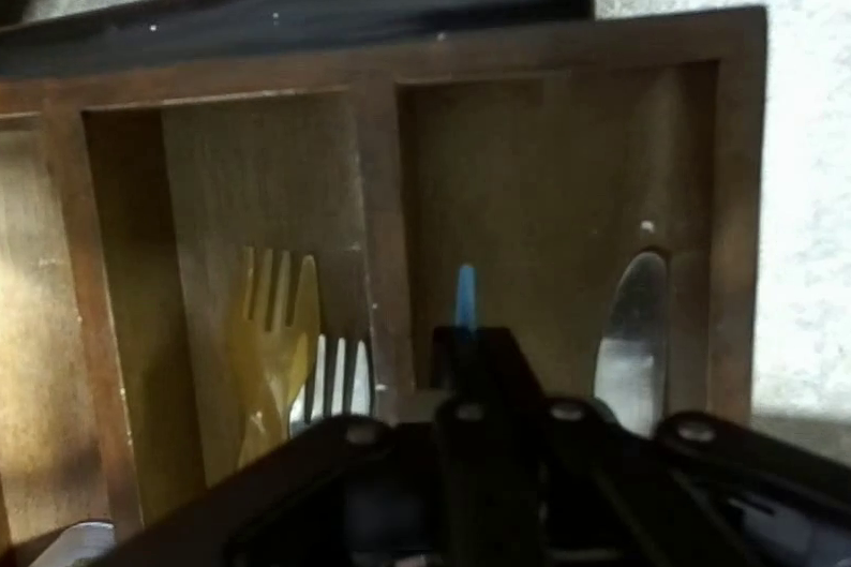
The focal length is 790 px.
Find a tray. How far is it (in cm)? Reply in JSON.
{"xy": [256, 83], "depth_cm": 17.6}
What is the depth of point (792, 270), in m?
0.829
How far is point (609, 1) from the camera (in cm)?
82.3
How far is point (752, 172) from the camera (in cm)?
16.4
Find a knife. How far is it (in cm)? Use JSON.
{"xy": [632, 341], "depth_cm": 19.7}
